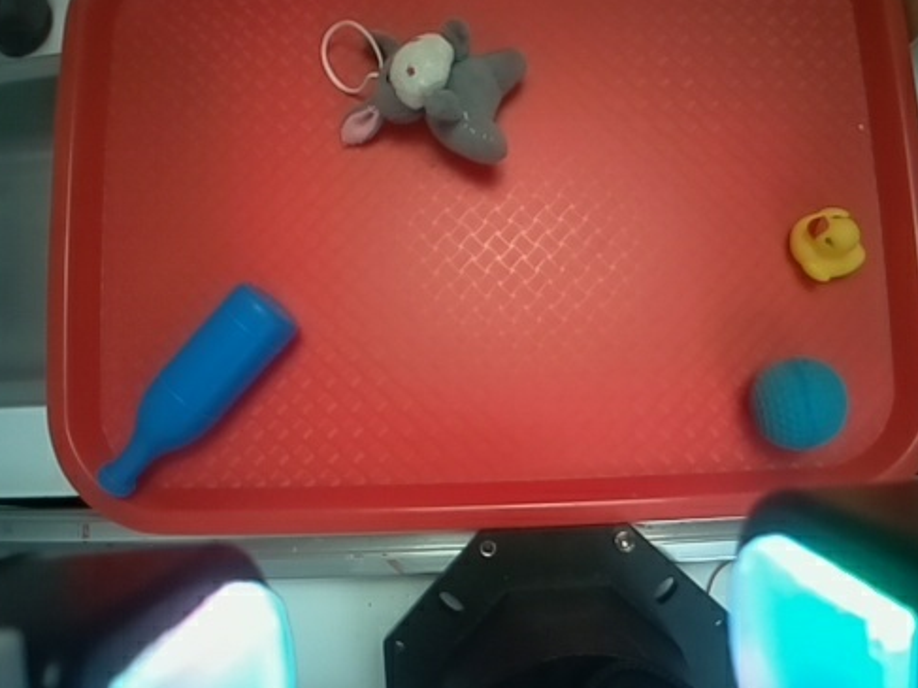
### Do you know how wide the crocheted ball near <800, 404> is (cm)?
about 4 centimetres

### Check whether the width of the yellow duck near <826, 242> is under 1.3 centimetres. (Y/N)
N

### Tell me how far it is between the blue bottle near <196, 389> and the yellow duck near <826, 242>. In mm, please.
about 282 millimetres

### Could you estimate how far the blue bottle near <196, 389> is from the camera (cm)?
about 25 centimetres

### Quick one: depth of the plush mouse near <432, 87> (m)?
about 0.25 metres

